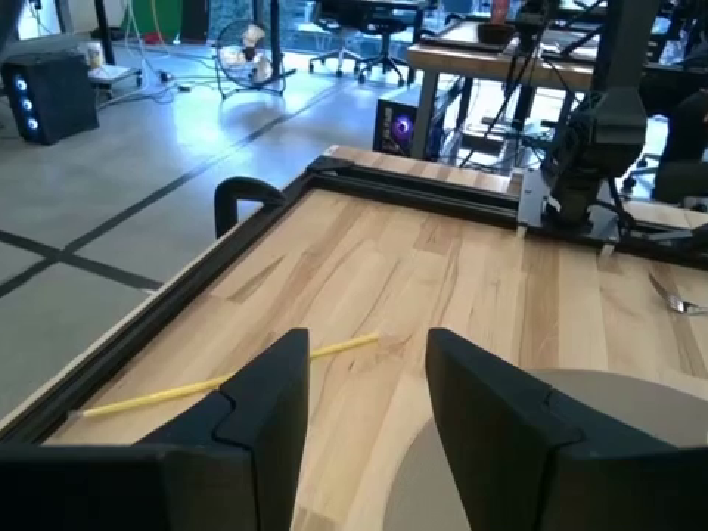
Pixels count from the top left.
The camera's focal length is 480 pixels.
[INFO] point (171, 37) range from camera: 485.1 cm.
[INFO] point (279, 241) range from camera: 60.5 cm.
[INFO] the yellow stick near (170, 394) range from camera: 38.6 cm.
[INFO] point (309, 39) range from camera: 470.9 cm.
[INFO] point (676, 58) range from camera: 183.2 cm.
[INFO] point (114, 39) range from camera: 457.9 cm.
